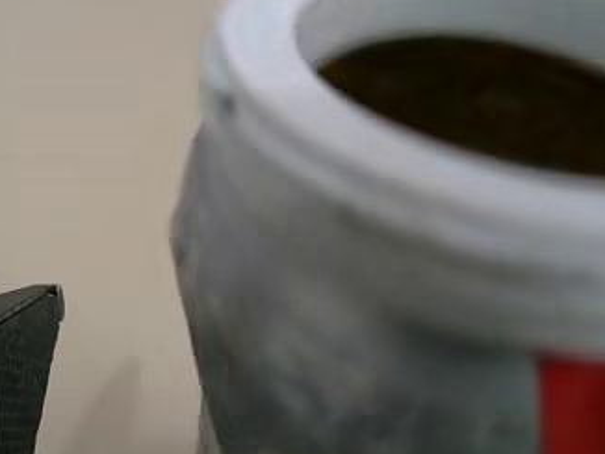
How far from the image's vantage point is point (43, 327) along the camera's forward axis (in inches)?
3.55

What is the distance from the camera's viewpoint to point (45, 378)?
0.297 feet

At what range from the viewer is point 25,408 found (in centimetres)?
8.3

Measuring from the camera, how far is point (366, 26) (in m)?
0.07

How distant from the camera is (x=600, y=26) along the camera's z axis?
2.57 inches

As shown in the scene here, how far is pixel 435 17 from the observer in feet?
0.22
